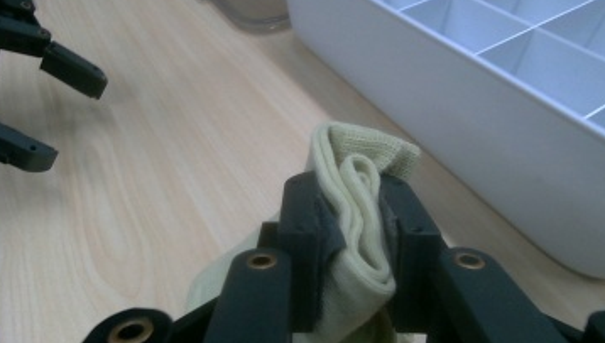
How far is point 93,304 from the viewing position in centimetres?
18.5

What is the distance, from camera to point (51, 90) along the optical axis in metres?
0.303

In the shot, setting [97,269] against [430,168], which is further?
[430,168]

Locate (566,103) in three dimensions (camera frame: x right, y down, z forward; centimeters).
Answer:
(14.9, -3.8, 20.3)

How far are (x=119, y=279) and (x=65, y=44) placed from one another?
0.263 metres

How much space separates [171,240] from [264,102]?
120 millimetres

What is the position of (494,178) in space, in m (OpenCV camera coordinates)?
(0.093, 0.003, 0.175)

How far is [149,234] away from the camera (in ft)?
0.684

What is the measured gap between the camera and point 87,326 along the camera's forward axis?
17.8 centimetres

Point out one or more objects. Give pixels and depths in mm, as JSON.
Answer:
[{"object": "cloth", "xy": [359, 161], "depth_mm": 103}]

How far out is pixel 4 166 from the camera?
0.252 metres

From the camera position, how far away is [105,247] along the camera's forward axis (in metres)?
0.205

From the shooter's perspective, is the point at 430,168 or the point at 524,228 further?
the point at 430,168

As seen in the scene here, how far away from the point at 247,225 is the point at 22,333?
11.9 cm

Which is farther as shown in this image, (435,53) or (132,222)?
(132,222)

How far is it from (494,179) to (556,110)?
0.056 metres

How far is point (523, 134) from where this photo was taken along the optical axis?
0.145 metres

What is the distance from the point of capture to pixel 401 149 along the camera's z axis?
0.109 meters
